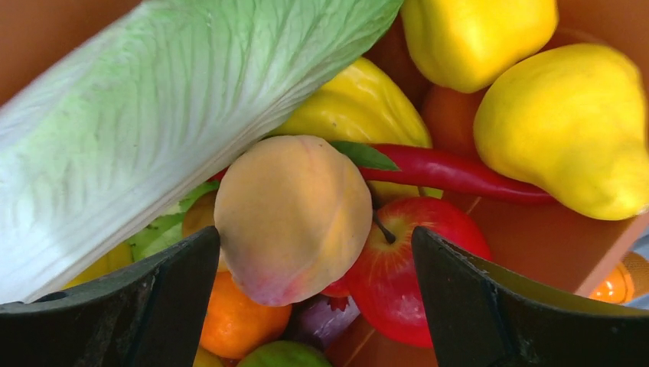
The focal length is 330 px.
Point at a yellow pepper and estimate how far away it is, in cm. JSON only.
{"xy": [469, 36], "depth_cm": 16.6}
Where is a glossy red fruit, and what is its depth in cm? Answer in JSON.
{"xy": [382, 275], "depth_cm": 16.2}
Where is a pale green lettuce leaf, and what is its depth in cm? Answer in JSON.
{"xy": [141, 115], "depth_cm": 12.7}
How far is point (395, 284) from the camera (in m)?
0.16
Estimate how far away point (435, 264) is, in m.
0.12
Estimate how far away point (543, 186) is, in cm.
15.7
